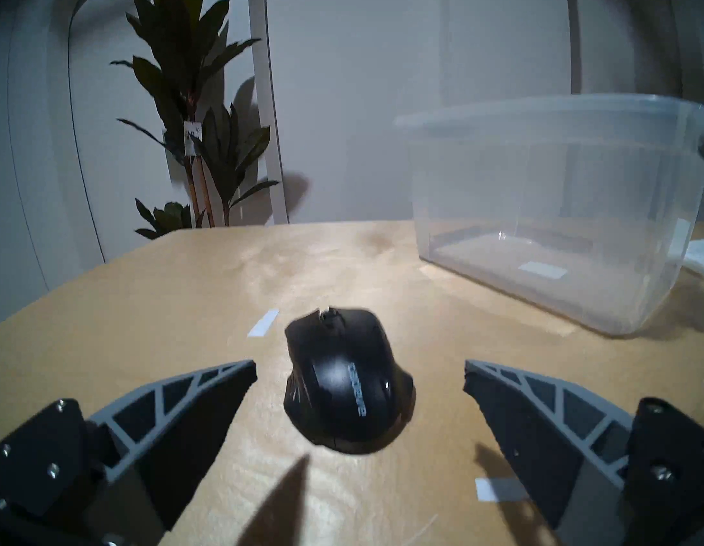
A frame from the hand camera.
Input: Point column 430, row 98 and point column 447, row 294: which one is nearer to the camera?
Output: Point column 447, row 294
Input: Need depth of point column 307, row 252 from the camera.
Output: 44.6 cm
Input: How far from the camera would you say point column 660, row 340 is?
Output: 18.8 cm
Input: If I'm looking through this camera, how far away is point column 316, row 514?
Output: 11.9 cm
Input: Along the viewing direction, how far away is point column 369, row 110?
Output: 140.1 cm
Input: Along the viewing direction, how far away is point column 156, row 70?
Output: 99.7 cm
